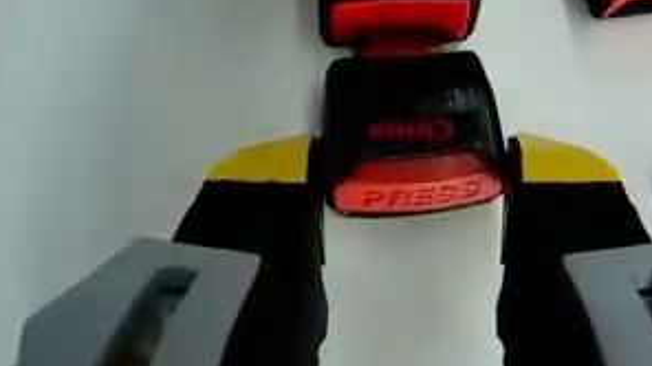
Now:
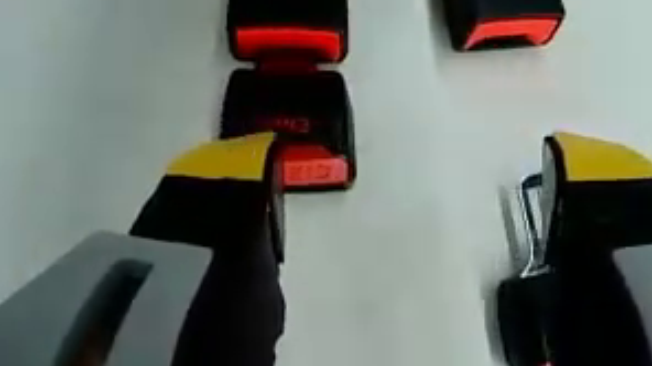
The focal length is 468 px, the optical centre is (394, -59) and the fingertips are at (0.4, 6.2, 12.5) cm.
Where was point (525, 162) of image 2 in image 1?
out of view
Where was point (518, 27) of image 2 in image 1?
out of view
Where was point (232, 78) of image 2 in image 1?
[335, 62]
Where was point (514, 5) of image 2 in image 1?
out of view
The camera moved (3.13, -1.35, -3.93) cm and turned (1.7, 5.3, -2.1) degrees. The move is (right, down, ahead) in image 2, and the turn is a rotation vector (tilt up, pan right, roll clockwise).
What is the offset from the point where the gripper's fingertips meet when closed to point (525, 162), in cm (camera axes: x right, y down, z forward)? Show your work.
In image 1: out of view, so can't triangulate
Depth ≈ 18.3 cm
Right of the camera ≈ 5.7 cm
Down from the camera ≈ 9.7 cm
Offset = (right, down, depth) - fingertips = (5.7, 9.7, 18.3) - (0.4, 6.2, 12.5) = (5.3, 3.5, 5.8) cm
Between the fingers? no
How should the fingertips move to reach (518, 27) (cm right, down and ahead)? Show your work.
In image 1: out of view, so can't triangulate
Depth ≈ 20.1 cm
Right of the camera ≈ 5.5 cm
Down from the camera ≈ 3.8 cm
Offset = (right, down, depth) - fingertips = (5.5, 3.8, 20.1) - (0.4, 6.2, 12.5) = (5.1, -2.4, 7.6) cm
Between the fingers? no
